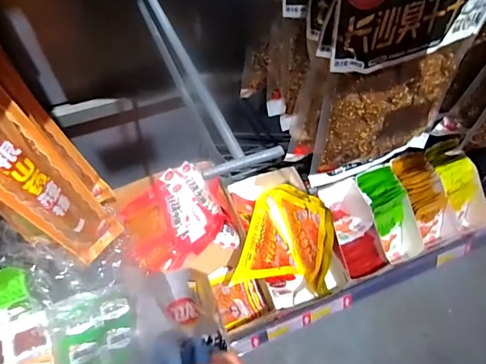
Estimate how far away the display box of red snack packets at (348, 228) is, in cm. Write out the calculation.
Opposite edges: (336, 183), (372, 273)
Physical size ≈ 19.9 cm
Size in the image = √((372 − 336)² + (273 − 183)²) = 97 px
Focal length ≈ 380 px
Distance from the camera = focal length × physical size ÷ size in the image = 380 × 19.9 ÷ 97 = 78.0 cm
